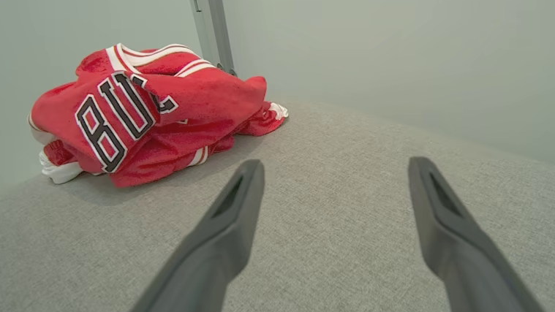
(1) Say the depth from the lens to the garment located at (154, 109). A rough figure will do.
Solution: 33 centimeters
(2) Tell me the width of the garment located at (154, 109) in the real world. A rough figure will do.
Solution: 22 centimeters
